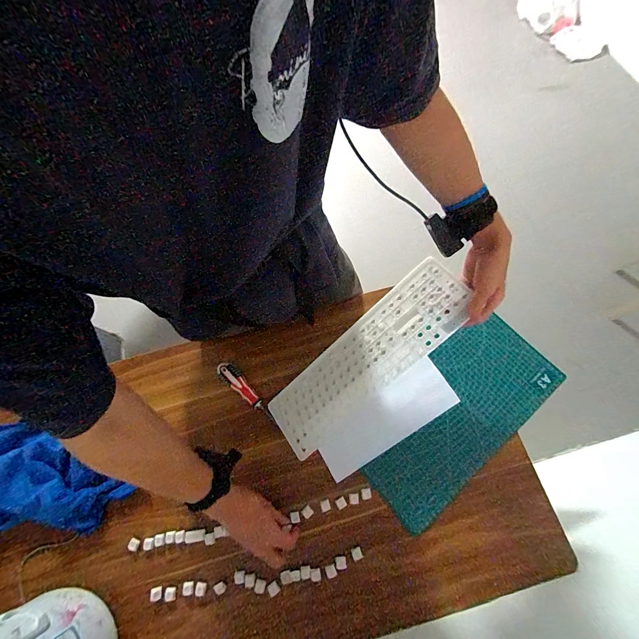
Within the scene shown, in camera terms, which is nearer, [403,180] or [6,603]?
[403,180]

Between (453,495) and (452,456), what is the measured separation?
0.219 feet

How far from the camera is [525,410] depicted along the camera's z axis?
2.008 ft

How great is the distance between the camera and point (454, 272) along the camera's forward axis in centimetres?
54.3

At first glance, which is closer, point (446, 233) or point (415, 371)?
point (446, 233)

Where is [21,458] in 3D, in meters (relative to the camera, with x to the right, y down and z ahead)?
(-0.575, 0.268, 0.596)

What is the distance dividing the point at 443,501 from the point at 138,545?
570 millimetres

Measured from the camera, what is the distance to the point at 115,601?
54.9cm

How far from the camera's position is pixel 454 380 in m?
0.647

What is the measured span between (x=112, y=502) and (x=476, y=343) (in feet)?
2.648

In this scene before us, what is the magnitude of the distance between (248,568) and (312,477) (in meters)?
0.187

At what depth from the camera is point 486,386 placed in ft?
2.095

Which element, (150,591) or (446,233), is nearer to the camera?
(446,233)

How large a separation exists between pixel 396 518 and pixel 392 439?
0.445ft

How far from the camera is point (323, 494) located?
0.585 metres

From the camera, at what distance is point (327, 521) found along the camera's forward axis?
56.5 cm

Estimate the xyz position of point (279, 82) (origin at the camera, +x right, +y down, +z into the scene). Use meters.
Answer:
(-0.027, -0.162, 0.211)

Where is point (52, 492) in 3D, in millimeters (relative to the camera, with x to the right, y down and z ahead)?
(-503, 326, 581)

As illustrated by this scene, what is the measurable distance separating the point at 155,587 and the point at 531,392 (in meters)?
0.798

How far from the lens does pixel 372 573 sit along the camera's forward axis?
53.4 cm

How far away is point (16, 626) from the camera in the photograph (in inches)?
16.63
